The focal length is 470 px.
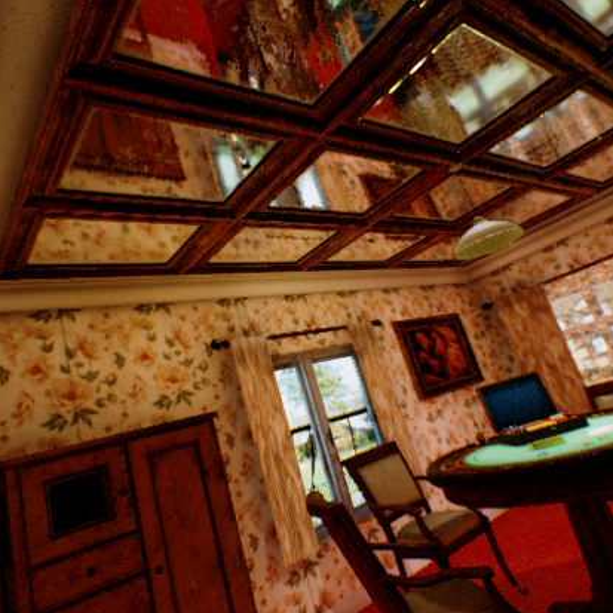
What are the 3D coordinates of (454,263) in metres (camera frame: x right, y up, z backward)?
(2.07, 0.63, -6.78)

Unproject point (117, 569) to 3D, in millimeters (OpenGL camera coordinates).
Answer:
(-1052, -1449, -2663)

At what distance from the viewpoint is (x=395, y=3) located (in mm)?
1971

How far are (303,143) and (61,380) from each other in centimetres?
243

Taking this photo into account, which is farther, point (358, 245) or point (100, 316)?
point (358, 245)

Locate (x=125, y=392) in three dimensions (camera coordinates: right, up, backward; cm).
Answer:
(-143, -66, -369)

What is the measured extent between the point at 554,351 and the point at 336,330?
127 inches

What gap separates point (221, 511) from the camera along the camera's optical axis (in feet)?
10.3

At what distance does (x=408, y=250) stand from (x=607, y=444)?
11.0ft

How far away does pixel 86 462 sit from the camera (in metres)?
2.74

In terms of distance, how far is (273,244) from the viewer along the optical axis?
4185 mm

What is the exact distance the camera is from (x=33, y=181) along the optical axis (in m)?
2.31

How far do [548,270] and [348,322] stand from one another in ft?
10.0

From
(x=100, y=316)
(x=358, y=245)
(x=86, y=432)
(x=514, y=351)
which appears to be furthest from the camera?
(x=514, y=351)

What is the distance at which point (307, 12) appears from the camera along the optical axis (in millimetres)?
1875

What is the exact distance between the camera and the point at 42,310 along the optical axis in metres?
3.51

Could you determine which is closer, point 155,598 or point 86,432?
point 155,598

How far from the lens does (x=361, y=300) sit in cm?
580

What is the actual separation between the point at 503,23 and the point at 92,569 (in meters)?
3.46

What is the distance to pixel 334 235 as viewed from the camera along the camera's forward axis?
4.38 meters

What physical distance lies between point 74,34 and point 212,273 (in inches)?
110

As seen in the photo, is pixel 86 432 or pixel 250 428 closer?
pixel 86 432

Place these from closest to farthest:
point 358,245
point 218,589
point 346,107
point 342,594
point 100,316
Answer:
point 346,107
point 218,589
point 100,316
point 342,594
point 358,245
